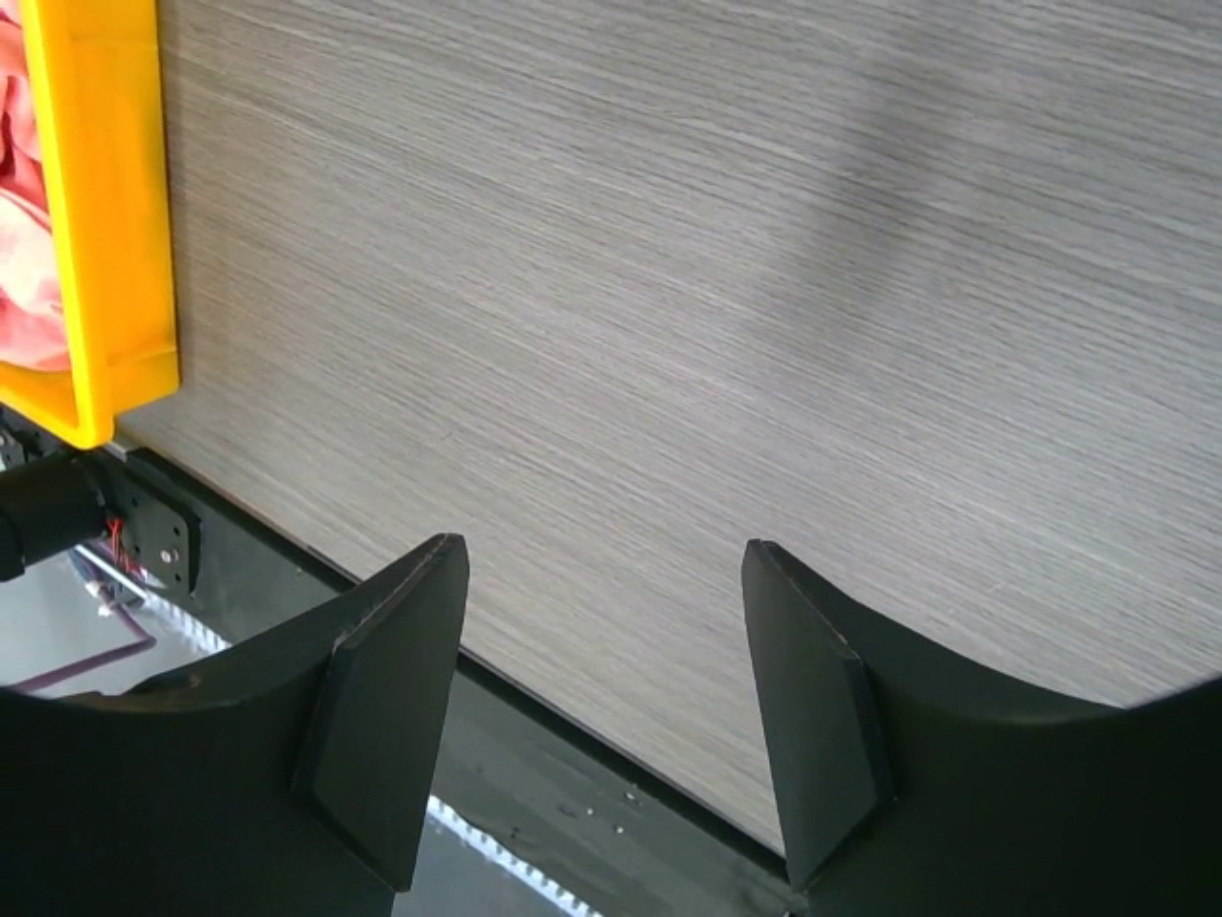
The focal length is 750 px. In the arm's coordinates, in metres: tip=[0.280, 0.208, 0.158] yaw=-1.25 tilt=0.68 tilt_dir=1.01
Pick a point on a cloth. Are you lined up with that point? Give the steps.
Cloth: pixel (31, 310)
Where the gripper would land, going straight down: (789, 381)
Error right in the image ≈ -0.405 m
Error up in the image ≈ -0.001 m
Image right, in the arm's axes = (cos(yaw), sin(yaw)) = (cos(-1.25), sin(-1.25)) = (0.315, -0.949)
Image up, in the arm's axes = (-sin(yaw), cos(yaw)) = (0.949, 0.315)
Move = error right * image right + error up * image up = -0.405 * (0.315, -0.949) + (-0.001) * (0.949, 0.315) = (-0.129, 0.384) m
Target = tip + move = (0.280, 0.208) + (-0.129, 0.384) = (0.151, 0.592) m
Distance to move = sqrt((-0.129)^2 + 0.384^2) = 0.405 m
Lined up (within 0.02 m)? 0.405 >= 0.02, so no
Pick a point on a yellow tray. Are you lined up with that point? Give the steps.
Yellow tray: pixel (90, 48)
Where the gripper would land, going straight down: (789, 381)
Error right in the image ≈ -0.296 m
Error up in the image ≈ 0.118 m
Image right, in the arm's axes = (cos(yaw), sin(yaw)) = (cos(-1.25), sin(-1.25)) = (0.315, -0.949)
Image up, in the arm's axes = (-sin(yaw), cos(yaw)) = (0.949, 0.315)
Move = error right * image right + error up * image up = -0.296 * (0.315, -0.949) + 0.118 * (0.949, 0.315) = (0.019, 0.318) m
Target = tip + move = (0.280, 0.208) + (0.019, 0.318) = (0.299, 0.526) m
Distance to move = sqrt(0.019^2 + 0.318^2) = 0.319 m
Lined up (within 0.02 m)? 0.319 >= 0.02, so no
